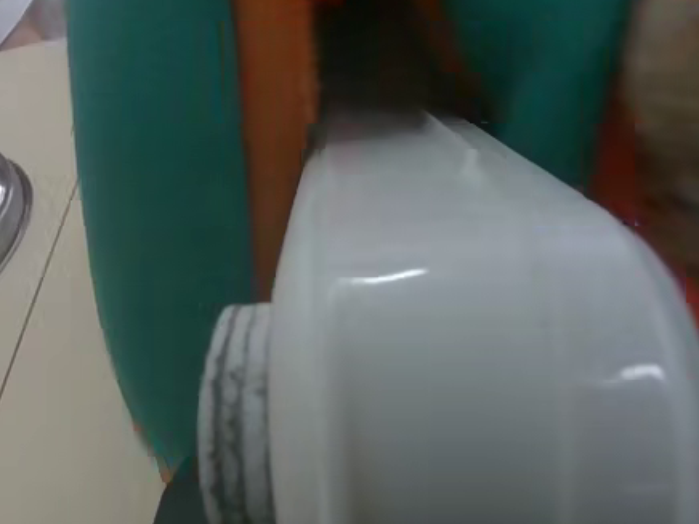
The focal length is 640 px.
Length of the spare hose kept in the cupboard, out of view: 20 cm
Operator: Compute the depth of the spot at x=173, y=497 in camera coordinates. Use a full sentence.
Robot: From where the picture was taken, the spot at x=173, y=497 is about 0.067 metres away.
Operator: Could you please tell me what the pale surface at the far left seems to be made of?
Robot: It seems to be made of smooth tiles, with a thin dark line between them.
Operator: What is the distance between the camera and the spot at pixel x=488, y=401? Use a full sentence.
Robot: Along the camera's viewing axis, the spot at pixel x=488, y=401 is 0.058 metres out.
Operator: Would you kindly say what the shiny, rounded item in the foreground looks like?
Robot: A glossy white rounded casing
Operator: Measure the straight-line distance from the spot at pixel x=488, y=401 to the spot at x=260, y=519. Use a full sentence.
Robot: The Euclidean distance from the spot at pixel x=488, y=401 to the spot at x=260, y=519 measures 0.026 metres.
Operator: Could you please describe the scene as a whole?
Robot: A glossy white rounded object fills much of the foreground, with a ridged round piece at its left side. Behind it are green and orange-brown shapes, some of them blurred. A pale surface with a thin dark line is visible on the left, along with part of a shiny metallic item at the edge.
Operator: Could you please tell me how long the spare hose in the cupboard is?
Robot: The spare hose in the cupboard is 20 cm long.
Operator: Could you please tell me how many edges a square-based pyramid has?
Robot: A square-based pyramid has eight edges.
